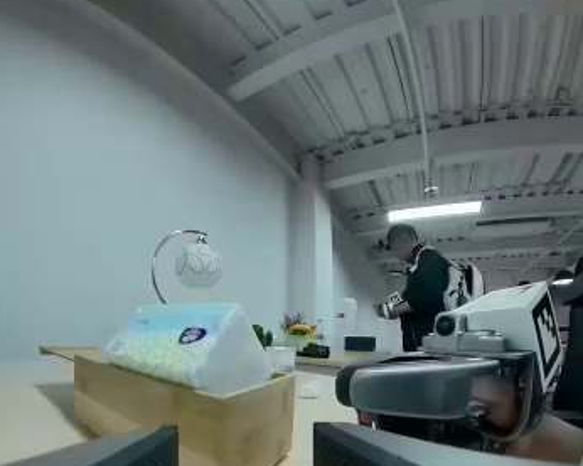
Taking depth into account, what's the distance between pixel [292, 338] and pixel [408, 182]? (Unit: feet) Answer in a sentence.
They're about 9.6 ft apart.

Out of pixel [130, 169] and pixel [203, 323], which is closer in? Answer in a sentence.
Pixel [203, 323] is the nearer one.

Which of pixel [408, 182] and pixel [115, 128] is at the greater distance from the camera? Answer in a sentence.
Pixel [408, 182] lies farther out.

From this vantage point, how far off is pixel [182, 300]? (Unit: feet) Answer in a sentence.
The depth is 4.3 ft.

Now determine: pixel [292, 338] or pixel [206, 350], which is farther from the camera? Tell me briefly.
Pixel [292, 338].

